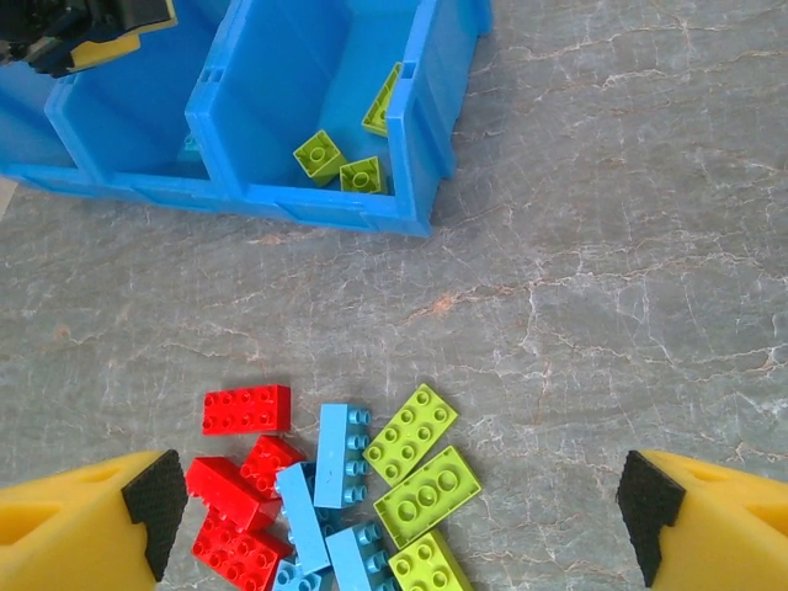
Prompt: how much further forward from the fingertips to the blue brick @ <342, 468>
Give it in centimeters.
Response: Approximately 15.4 centimeters.

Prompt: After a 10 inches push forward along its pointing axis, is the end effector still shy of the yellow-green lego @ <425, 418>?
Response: nope

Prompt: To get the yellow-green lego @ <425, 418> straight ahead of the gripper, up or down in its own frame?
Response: It's down.

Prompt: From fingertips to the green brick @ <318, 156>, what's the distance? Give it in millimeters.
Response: Close to 345 millimeters.

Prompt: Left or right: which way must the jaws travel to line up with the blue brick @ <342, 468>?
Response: Left!

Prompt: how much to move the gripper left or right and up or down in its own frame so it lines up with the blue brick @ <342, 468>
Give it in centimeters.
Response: Go 3.6 centimeters to the left and 15.9 centimeters down.

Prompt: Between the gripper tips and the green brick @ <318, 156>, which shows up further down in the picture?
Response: In the picture, the gripper tips appear further down.

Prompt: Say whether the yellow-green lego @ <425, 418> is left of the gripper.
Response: nope

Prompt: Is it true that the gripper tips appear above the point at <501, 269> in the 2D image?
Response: Nope.

